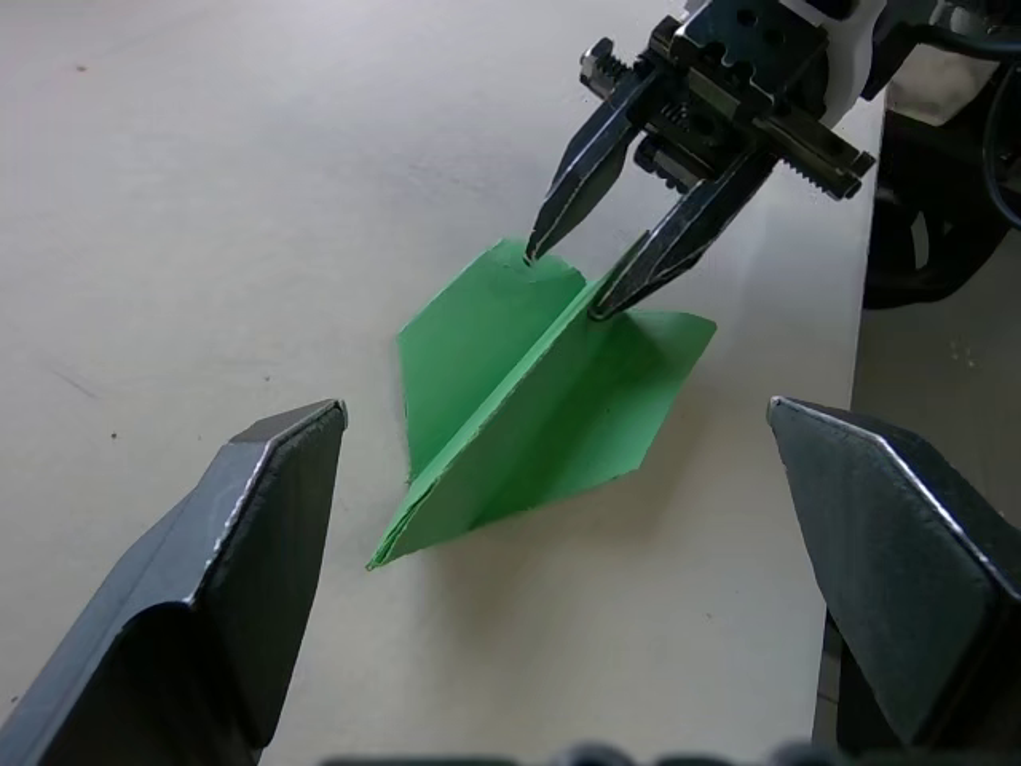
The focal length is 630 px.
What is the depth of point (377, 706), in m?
0.146
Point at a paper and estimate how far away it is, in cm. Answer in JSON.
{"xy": [504, 326], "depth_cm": 22.1}
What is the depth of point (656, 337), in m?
0.231
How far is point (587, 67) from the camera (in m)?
0.220
